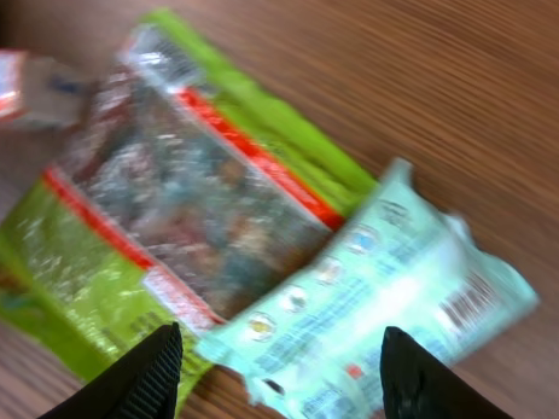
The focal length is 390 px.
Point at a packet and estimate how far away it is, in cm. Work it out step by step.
Location: (169, 220)
Edge pixels: (58, 356), (266, 94)
Apparent span = √((266 - 58)² + (356 - 94)²) = 335 px
True span ≈ 15.8 cm
Distance from the camera = focal length · true span / apparent span = 390 · 15.8 / 335 = 18.4 cm
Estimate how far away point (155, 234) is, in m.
0.190
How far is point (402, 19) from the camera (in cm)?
18.6
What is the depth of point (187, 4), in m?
0.201
